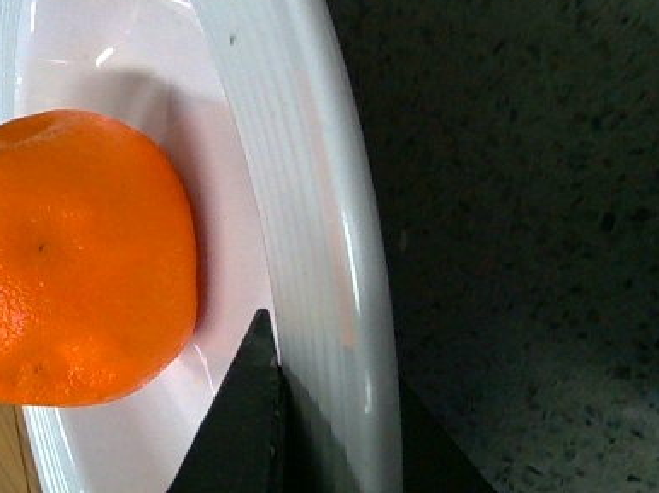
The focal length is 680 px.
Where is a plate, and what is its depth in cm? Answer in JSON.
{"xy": [154, 2], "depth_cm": 15.0}
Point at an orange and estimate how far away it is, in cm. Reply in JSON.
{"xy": [67, 229], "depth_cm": 13.9}
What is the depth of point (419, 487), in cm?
6.8
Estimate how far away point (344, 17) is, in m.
0.15
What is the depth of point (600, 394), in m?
0.12
